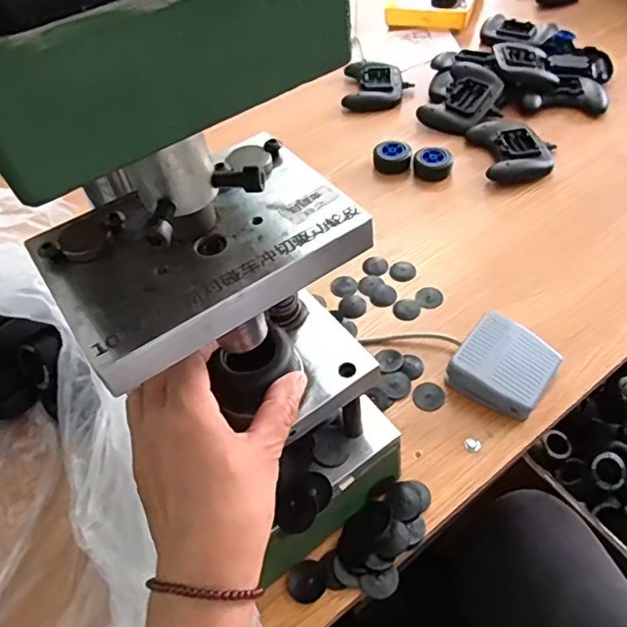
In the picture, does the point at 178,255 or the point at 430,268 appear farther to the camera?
the point at 430,268

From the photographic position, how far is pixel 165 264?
260 millimetres

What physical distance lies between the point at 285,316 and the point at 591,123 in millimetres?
689

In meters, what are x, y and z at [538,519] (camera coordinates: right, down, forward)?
(0.233, 0.211, 0.564)

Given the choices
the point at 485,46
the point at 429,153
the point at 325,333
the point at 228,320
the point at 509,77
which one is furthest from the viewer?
the point at 485,46

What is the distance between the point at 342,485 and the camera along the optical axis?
41.5cm

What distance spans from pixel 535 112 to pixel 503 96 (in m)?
0.06

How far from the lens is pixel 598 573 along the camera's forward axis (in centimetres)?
52.1

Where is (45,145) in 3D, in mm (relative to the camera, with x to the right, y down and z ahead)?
(-71, -45, 154)

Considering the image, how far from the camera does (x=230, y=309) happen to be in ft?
0.80

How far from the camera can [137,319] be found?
0.24 meters

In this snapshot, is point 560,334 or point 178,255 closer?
point 178,255

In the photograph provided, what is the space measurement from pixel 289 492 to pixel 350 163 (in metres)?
0.55

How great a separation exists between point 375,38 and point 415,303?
2.254 ft

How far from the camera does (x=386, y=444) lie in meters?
0.43

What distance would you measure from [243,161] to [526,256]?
0.47 meters

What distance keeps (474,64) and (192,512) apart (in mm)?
840

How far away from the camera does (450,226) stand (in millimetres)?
696

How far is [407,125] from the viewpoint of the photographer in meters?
0.86

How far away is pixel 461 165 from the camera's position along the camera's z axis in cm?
76.9

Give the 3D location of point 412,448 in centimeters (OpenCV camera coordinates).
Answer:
(9.0, 12.1, 49.7)

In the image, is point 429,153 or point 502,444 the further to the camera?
point 429,153

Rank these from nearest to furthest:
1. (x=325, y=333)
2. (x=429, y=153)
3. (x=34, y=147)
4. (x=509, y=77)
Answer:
(x=34, y=147) < (x=325, y=333) < (x=429, y=153) < (x=509, y=77)
